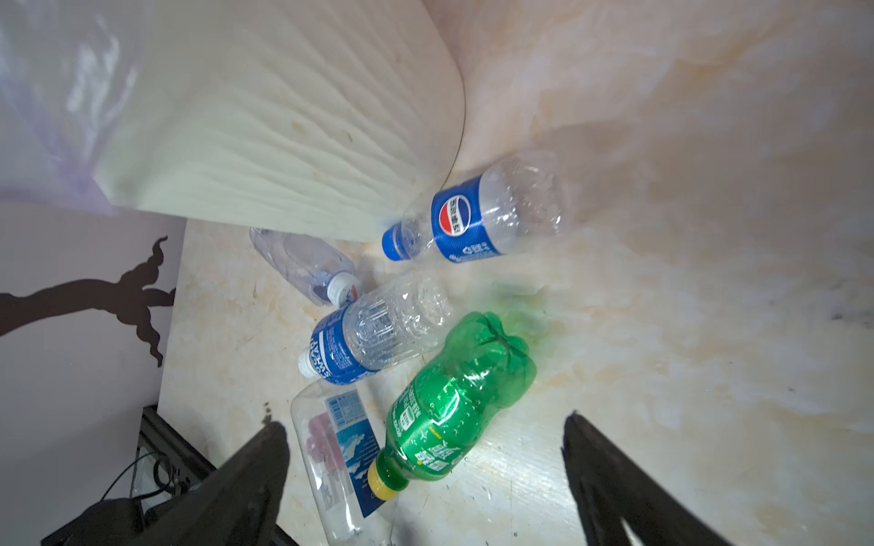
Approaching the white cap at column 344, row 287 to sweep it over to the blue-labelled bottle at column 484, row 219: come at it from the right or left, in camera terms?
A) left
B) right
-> A
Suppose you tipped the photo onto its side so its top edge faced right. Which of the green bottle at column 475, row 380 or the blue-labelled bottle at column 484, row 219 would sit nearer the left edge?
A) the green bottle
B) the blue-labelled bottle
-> A
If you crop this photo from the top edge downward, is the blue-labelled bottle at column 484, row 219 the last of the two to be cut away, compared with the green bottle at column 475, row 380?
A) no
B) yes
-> A
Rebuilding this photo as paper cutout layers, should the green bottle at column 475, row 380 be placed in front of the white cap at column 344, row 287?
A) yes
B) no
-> A
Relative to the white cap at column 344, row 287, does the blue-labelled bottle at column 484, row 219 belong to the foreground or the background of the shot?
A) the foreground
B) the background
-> A
